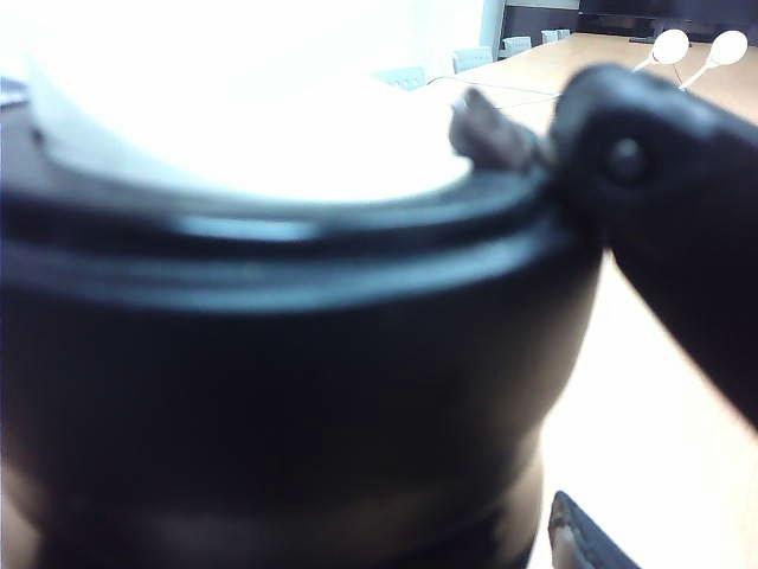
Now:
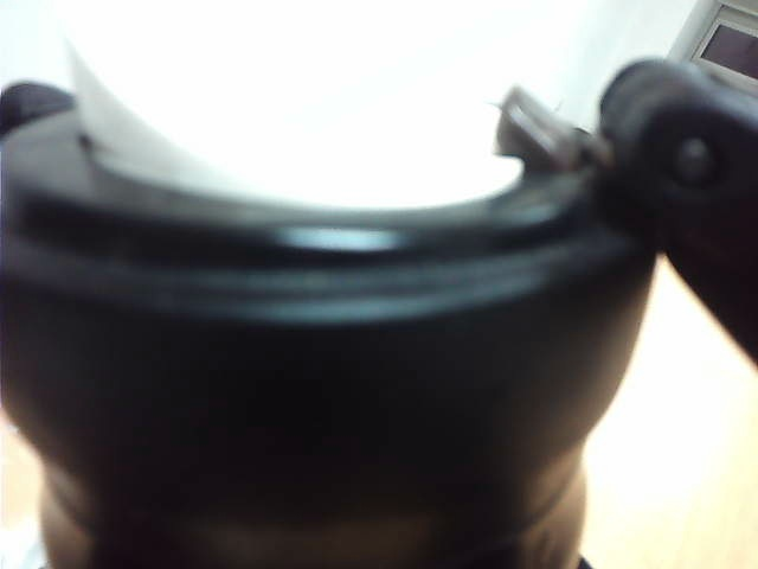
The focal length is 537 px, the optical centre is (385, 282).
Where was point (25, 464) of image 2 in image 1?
out of view
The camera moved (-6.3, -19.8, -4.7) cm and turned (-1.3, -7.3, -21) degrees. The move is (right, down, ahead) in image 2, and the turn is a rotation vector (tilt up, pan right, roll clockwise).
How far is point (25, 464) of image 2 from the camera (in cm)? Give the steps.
Same point in image 1: out of view, so can't triangulate
Depth by eye ~ 38.2 cm
